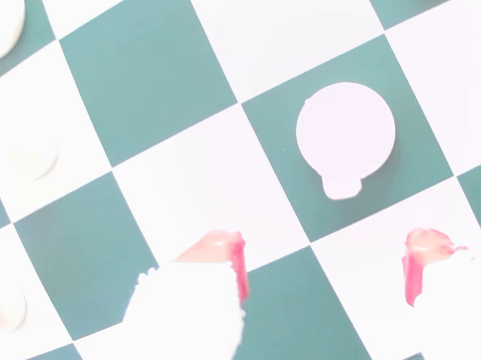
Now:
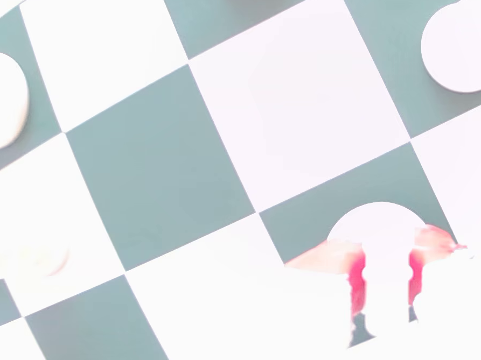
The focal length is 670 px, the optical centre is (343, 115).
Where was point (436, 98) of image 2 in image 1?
out of view
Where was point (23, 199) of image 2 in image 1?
[18, 108]
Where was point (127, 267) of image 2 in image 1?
[114, 163]
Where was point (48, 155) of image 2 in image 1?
[41, 62]
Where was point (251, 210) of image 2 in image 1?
[234, 101]
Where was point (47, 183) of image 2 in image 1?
[40, 89]
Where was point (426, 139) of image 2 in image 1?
[399, 31]
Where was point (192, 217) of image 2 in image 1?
[179, 112]
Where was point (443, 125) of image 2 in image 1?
[415, 18]
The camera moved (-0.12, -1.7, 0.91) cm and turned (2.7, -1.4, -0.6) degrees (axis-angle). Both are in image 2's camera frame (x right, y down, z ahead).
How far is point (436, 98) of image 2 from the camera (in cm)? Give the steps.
Match in image 1: out of view, so can't triangulate
Estimated depth ≈ 14.4 cm
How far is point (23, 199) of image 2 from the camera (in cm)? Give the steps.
Match in image 1: (18, 108)
Lens distortion: too large to triangulate
Estimated depth ≈ 15.2 cm
